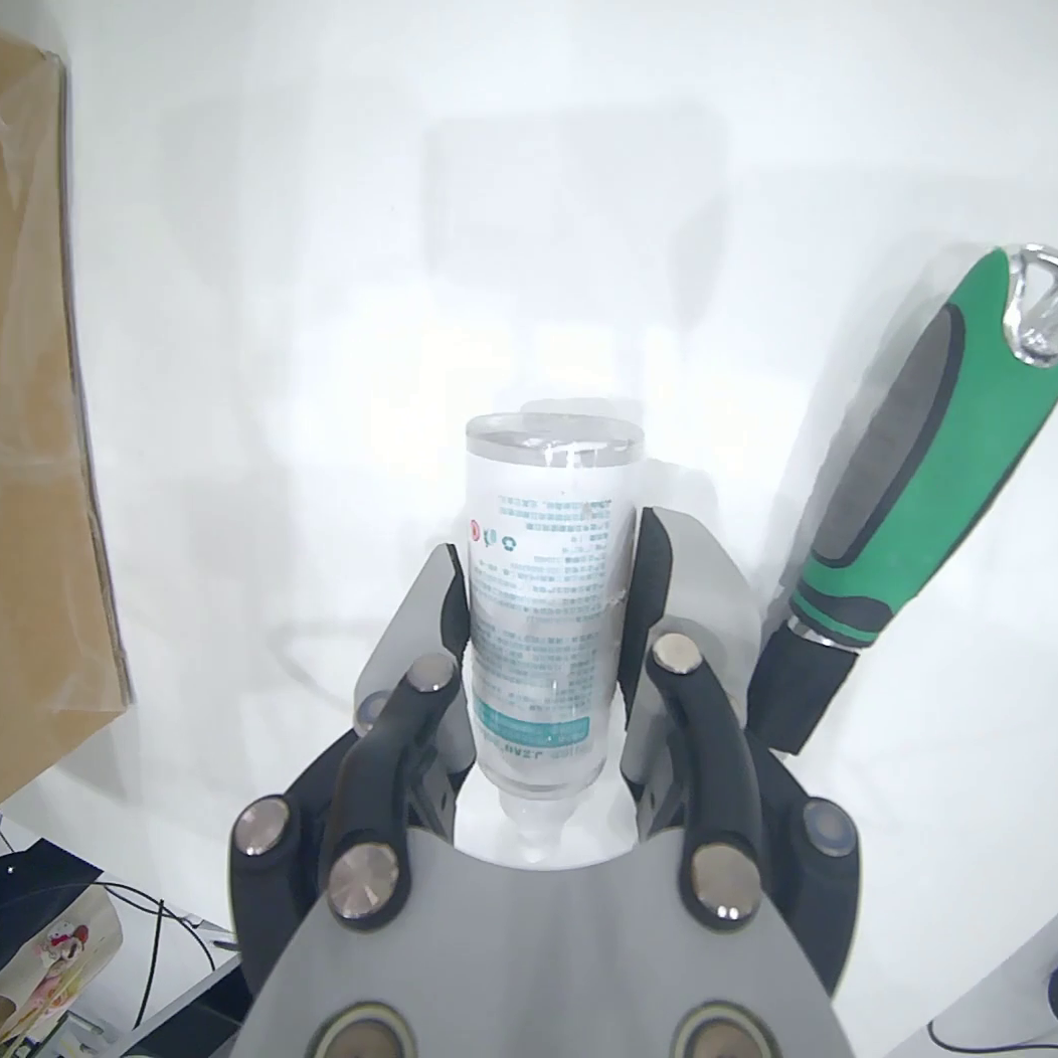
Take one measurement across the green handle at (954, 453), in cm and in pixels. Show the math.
Real size ≈ 2.6 cm
Edge pixels: (882, 405), (1002, 484)
Apparent size = √((1002 − 882)² + (484 − 405)²) = 144 px
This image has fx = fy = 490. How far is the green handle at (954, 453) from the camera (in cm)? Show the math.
Distance = focal length × real size / apparent size = 490 × 2.6 / 144 = 8.8 cm
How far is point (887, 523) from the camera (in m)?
0.10
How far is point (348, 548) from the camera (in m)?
0.15
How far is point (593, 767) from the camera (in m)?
0.12
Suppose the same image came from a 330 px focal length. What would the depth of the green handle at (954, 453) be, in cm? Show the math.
Distance = focal length × real size / apparent size = 330 × 2.6 / 144 = 6.0 cm
